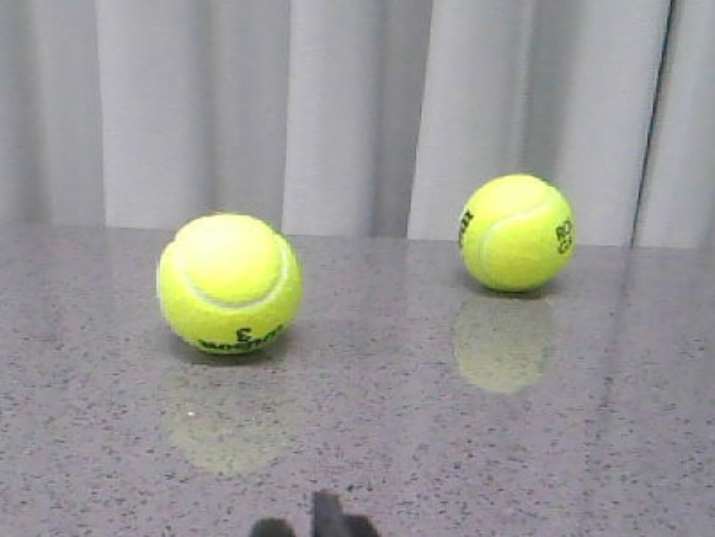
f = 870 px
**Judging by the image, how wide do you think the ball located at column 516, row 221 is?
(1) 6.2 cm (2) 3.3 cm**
1

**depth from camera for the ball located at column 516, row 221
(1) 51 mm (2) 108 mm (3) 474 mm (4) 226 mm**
3

